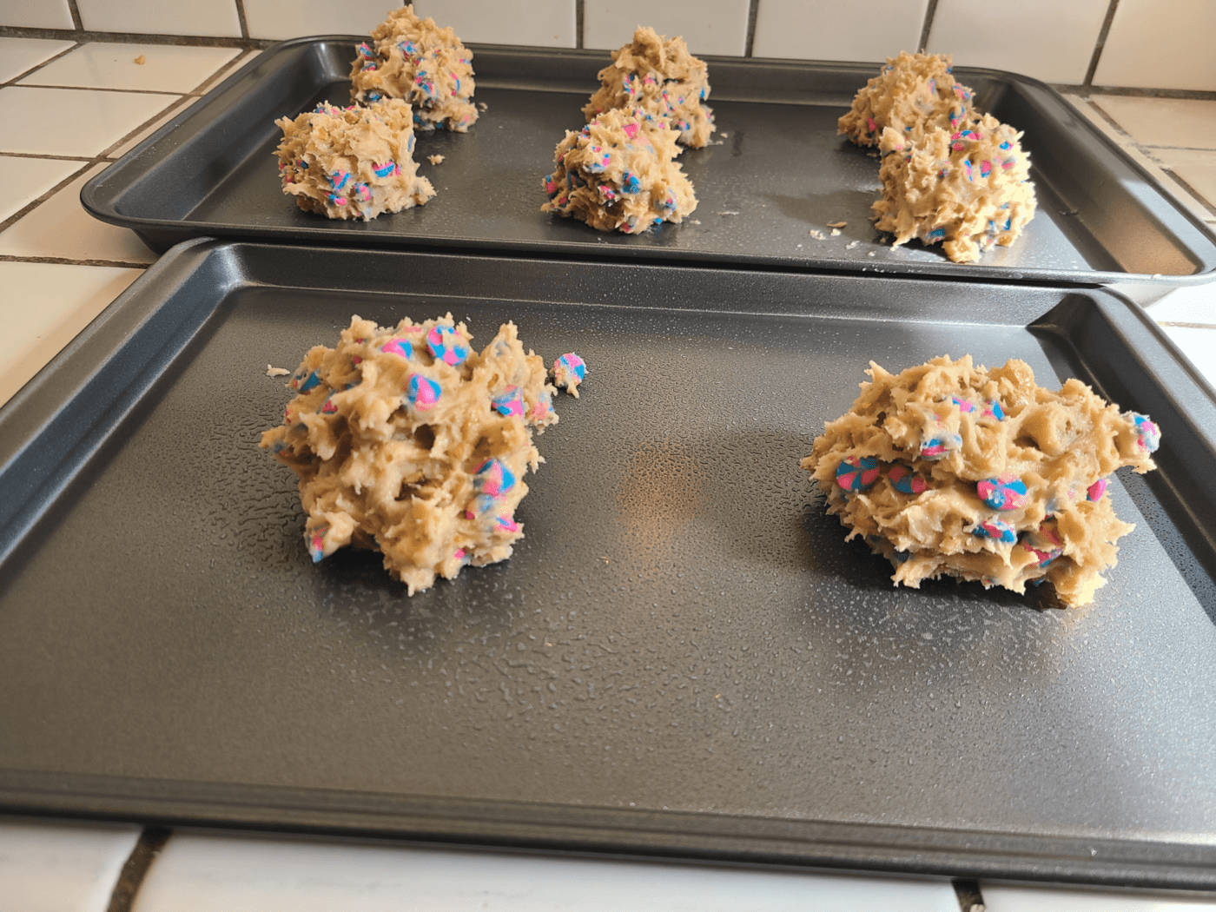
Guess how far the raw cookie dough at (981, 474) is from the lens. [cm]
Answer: 25.1
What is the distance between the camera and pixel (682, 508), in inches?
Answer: 10.8
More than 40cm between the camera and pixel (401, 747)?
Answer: no
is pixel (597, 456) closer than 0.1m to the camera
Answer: no
